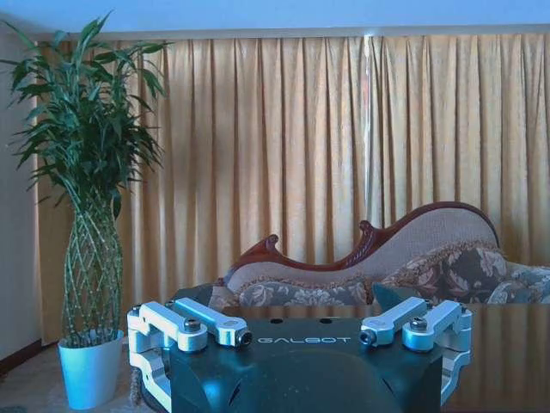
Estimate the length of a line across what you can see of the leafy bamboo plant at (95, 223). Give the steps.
True span ≈ 170.0 cm
Endpoints: (81, 31), (105, 342)
Apparent span = √((105 − 81)² + (342 − 31)²) = 312 px
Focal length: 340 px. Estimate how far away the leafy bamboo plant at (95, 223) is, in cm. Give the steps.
Distance from the camera = focal length × true span ÷ apparent span = 340 × 170.0 ÷ 312 = 185.3 cm
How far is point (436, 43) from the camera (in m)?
2.600
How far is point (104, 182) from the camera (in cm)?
188.2
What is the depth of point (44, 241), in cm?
255.8
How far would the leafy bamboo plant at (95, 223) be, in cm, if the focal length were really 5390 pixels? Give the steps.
Distance from the camera = focal length × true span ÷ apparent span = 5390 × 170.0 ÷ 312 = 2936.9 cm
